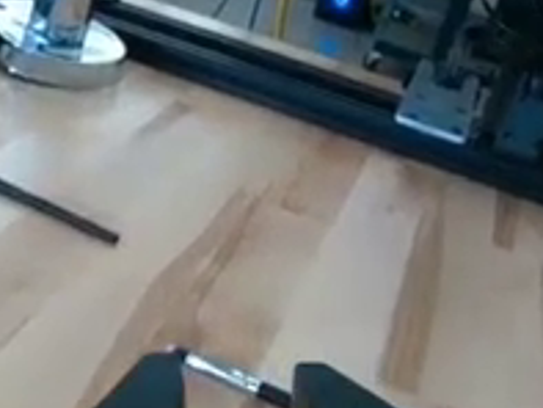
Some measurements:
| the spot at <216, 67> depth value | 0.644 meters. |
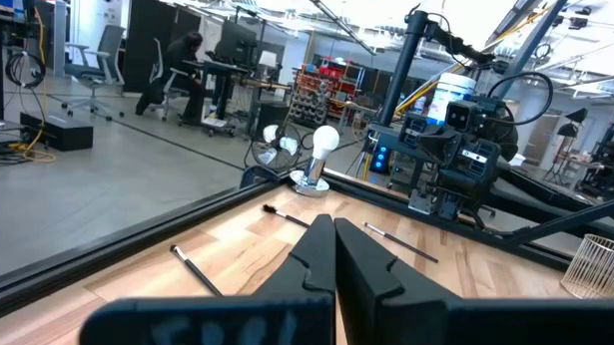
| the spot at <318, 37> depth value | 3.682 meters. |
